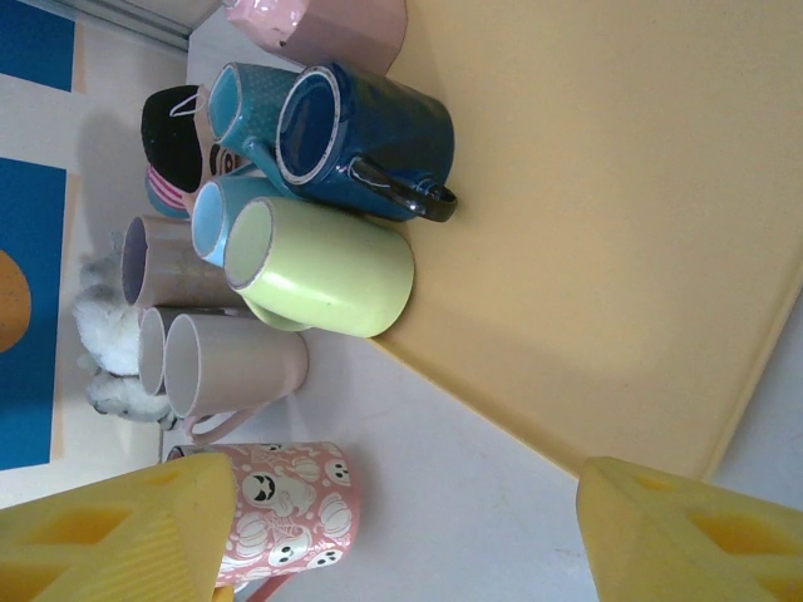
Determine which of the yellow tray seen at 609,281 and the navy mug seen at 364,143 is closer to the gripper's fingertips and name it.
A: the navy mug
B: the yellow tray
B: the yellow tray
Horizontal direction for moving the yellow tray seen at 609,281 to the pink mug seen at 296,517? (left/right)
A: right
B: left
B: left
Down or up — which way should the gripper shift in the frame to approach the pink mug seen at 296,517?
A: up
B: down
B: down
